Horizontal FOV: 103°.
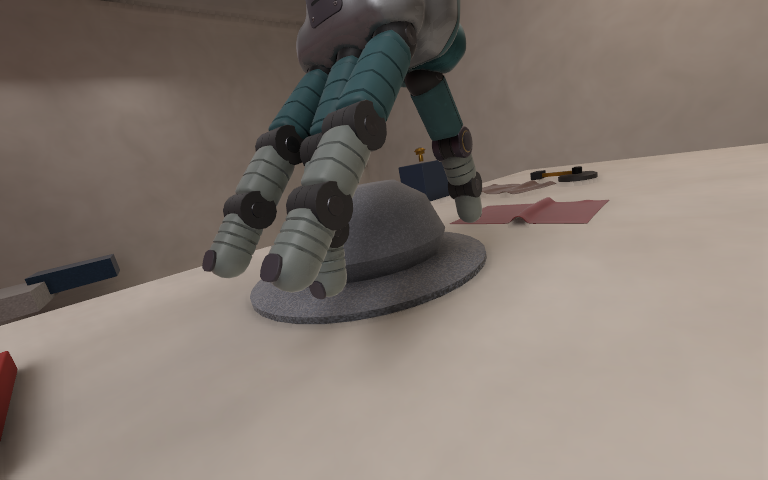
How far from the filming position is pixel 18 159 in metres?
2.814

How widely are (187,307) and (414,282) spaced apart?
0.332m

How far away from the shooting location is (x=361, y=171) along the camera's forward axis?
0.174m

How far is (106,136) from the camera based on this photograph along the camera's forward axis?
3.160m

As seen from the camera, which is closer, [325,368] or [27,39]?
[325,368]

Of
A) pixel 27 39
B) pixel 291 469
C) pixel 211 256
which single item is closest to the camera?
pixel 291 469

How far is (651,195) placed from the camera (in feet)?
1.876

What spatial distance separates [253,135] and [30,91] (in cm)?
193.9

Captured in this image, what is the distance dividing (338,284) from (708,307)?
26.6 centimetres

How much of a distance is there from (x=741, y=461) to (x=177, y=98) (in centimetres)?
450.8

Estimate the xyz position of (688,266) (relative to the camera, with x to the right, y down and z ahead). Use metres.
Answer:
(0.283, 0.025, 0.288)

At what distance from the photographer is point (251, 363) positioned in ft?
0.866

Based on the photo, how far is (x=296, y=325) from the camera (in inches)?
12.55

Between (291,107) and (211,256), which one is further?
(291,107)

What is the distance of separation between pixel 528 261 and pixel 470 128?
3405 millimetres

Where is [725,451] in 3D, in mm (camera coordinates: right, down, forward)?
(143, 88, 129)

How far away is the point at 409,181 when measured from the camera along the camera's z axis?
1080mm

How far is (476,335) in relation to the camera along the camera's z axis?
0.243m

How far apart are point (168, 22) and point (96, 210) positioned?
217.4 cm

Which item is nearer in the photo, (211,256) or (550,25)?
(211,256)

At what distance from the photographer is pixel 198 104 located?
11.878ft

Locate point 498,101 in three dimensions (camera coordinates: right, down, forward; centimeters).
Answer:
(114.7, -138.8, 310.4)

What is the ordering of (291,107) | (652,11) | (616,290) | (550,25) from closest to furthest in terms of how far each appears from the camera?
1. (291,107)
2. (616,290)
3. (652,11)
4. (550,25)
